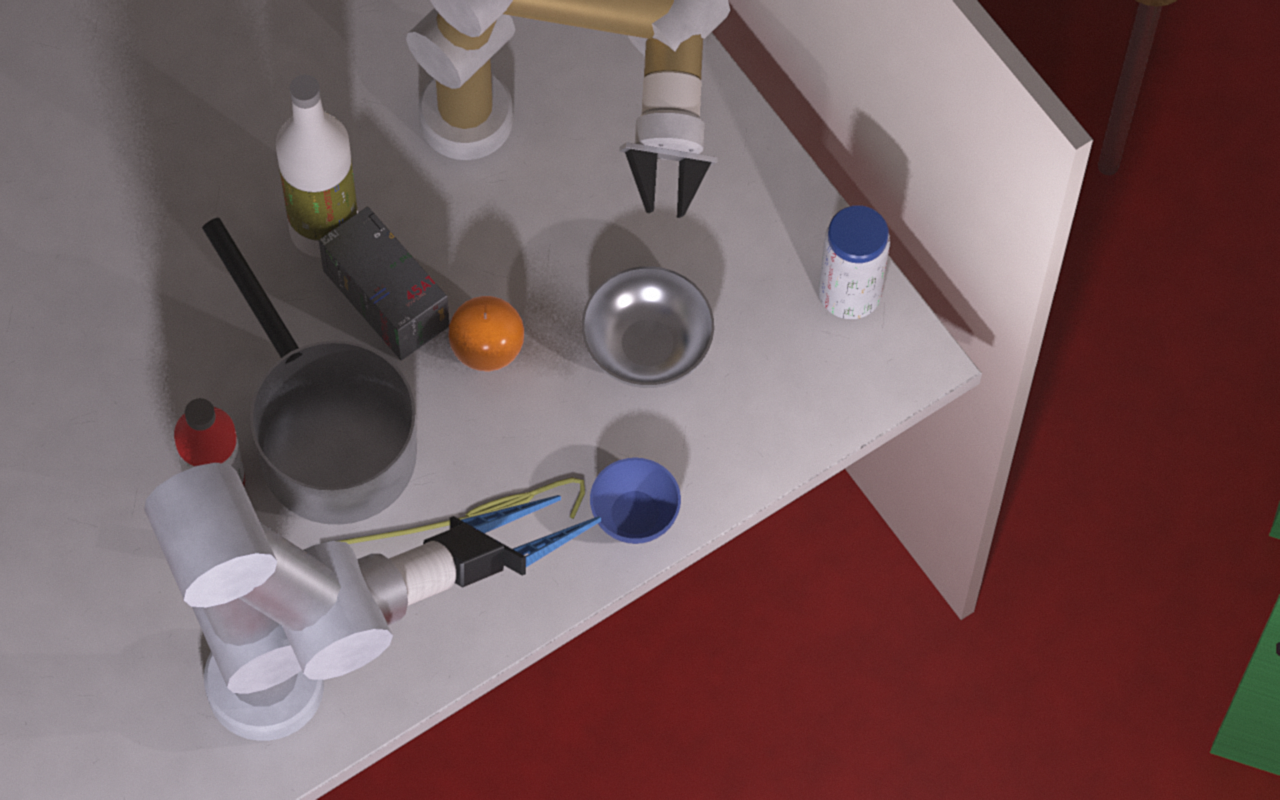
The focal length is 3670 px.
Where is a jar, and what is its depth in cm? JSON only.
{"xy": [854, 262], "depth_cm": 381.4}
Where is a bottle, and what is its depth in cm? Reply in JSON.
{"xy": [314, 168], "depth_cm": 378.5}
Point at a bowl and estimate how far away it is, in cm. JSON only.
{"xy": [635, 500], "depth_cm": 383.7}
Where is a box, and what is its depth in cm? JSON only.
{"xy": [384, 283], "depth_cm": 386.4}
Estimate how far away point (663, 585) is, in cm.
462.4
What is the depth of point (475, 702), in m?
4.555
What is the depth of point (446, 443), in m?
3.867
